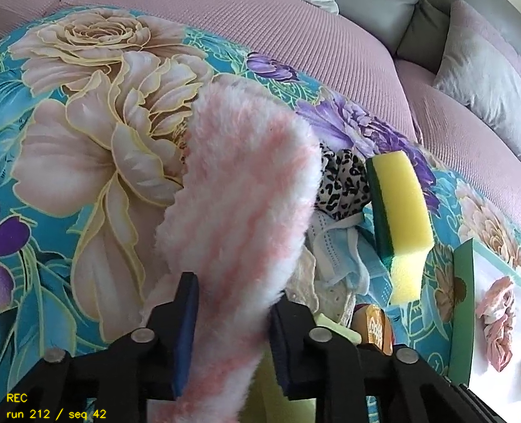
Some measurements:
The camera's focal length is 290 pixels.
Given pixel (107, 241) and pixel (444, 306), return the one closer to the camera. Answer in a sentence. Looking at pixel (107, 241) and pixel (444, 306), what sits nearer the lens is pixel (107, 241).
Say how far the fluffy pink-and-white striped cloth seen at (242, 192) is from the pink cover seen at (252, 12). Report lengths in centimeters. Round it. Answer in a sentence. The actual distance between the fluffy pink-and-white striped cloth seen at (242, 192) and the pink cover seen at (252, 12) is close to 47 cm.
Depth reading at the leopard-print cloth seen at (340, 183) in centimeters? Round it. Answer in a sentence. Seen from the camera, the leopard-print cloth seen at (340, 183) lies at a depth of 17 cm.
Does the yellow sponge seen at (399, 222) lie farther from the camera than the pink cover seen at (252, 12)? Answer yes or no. No
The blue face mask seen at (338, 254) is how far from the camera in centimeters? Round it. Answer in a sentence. In camera coordinates, the blue face mask seen at (338, 254) has a depth of 15 cm.
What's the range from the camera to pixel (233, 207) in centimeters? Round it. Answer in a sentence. The range from the camera to pixel (233, 207) is 12 cm.
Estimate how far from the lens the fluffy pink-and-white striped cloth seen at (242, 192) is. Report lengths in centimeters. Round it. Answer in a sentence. The fluffy pink-and-white striped cloth seen at (242, 192) sits 12 cm from the camera.
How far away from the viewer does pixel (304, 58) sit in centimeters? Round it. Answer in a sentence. The range from the camera to pixel (304, 58) is 40 cm.
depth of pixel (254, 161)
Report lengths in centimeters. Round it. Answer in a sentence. The distance between the lens and pixel (254, 161) is 12 cm.
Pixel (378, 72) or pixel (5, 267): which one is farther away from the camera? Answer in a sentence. Between pixel (5, 267) and pixel (378, 72), the one that lies farther from the camera is pixel (378, 72).
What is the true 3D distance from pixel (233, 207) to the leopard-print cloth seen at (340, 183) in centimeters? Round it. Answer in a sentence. Pixel (233, 207) and the leopard-print cloth seen at (340, 183) sit about 8 cm from each other.
